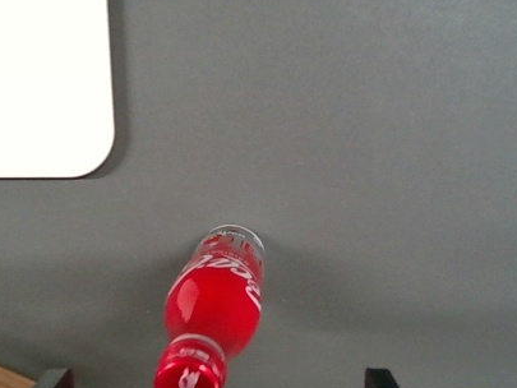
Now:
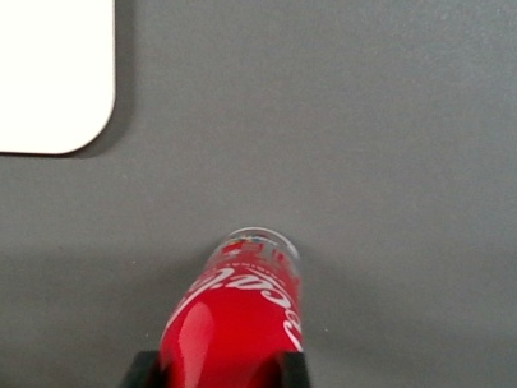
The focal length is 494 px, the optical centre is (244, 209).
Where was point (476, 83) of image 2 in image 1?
[385, 110]
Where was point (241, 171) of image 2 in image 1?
[213, 183]
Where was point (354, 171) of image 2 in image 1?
[297, 180]
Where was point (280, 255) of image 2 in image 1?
[246, 245]
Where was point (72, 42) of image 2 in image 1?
[80, 92]
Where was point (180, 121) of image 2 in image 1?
[165, 148]
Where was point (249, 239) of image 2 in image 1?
[224, 234]
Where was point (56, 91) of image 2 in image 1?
[70, 129]
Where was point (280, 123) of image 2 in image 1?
[239, 146]
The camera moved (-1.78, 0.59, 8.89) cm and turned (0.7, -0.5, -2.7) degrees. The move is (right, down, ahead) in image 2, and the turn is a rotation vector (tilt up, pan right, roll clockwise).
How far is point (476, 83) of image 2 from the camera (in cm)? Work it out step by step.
Same point in image 1: (385, 110)
Lens distortion: small
With the camera's turn undone = (385, 110) rotated by (-0.7, 0.5, 2.7) degrees = (394, 123)
Shift in x = 394 - 476 = -82 px
Pixels from centre = 394 - 244 = 150 px
Depth = (focal length * move right - pixels from centre * move ahead) / shift = (494 * (-1.78) - 150 * 8.89) / (-82) = (-879.32 - 1333.5) / (-82) = -2212.82 / (-82) = 27.0 cm
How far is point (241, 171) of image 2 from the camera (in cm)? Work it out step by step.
Same point in image 1: (213, 183)
Lens distortion: small
With the camera's turn undone = (213, 183) rotated by (-0.7, 0.5, 2.7) degrees = (218, 188)
Shift in x = 218 - 241 = -23 px
Pixels from centre = 218 - 244 = -26 px
Depth = (focal length * move right - pixels from centre * move ahead) / shift = (494 * (-1.78) - (-26) * 8.89) / (-23) = (-879.32 - (-231.14)) / (-23) = -648.18 / (-23) = 28.2 cm
